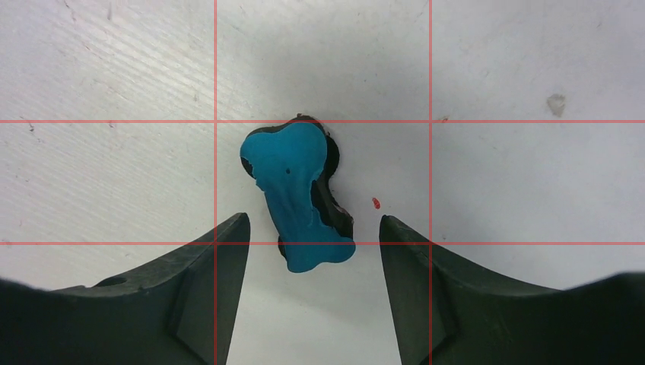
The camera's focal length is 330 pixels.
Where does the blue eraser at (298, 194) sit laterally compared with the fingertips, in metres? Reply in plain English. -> Relative to the jaws, the side-to-side position of the blue eraser at (298, 194) is 0.006 meters to the left.
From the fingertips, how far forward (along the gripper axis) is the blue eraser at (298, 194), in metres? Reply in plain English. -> Counting only the direction the gripper points, the blue eraser at (298, 194) is ahead of the jaw tips by 0.006 meters.
